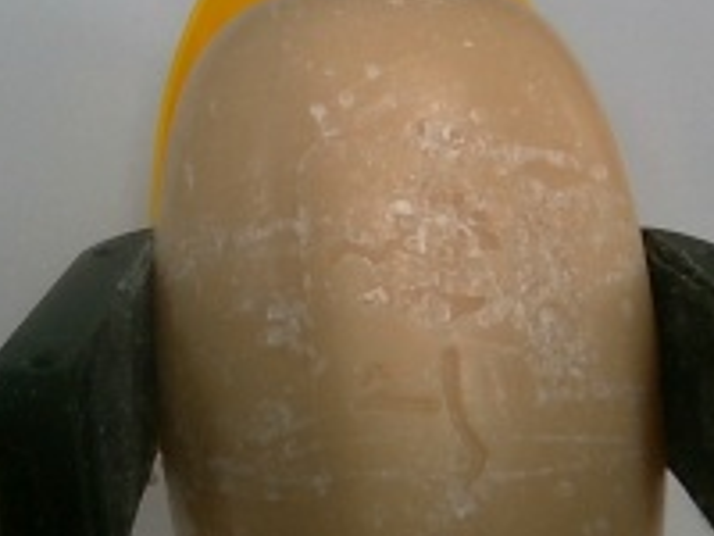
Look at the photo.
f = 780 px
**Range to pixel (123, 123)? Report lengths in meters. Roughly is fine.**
0.17 meters.

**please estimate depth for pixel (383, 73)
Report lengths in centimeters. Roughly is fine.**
7 centimeters.

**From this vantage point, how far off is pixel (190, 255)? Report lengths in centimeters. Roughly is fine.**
7 centimeters.

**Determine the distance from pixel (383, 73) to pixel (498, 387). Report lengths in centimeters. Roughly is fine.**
3 centimeters.

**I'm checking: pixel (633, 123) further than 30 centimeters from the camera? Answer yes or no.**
No.

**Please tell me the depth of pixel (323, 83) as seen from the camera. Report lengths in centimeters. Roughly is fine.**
7 centimeters.

